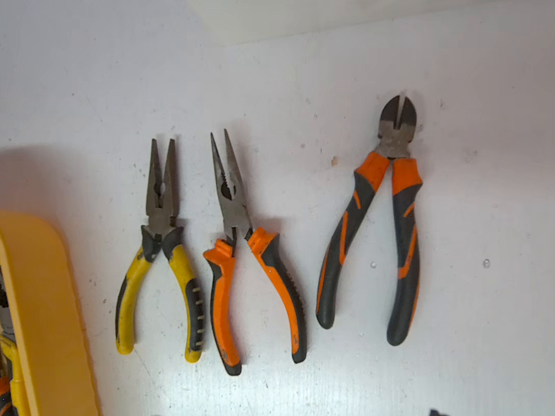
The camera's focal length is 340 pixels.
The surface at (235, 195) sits 25.9 cm from the camera.
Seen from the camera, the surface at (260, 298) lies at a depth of 26.7 cm.
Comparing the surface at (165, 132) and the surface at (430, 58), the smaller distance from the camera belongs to the surface at (430, 58).
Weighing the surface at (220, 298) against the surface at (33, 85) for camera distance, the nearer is the surface at (220, 298).
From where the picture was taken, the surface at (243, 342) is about 26.8 cm away.
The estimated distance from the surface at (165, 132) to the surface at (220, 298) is 13.3 cm.
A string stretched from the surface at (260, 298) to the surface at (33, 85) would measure 26.0 cm.
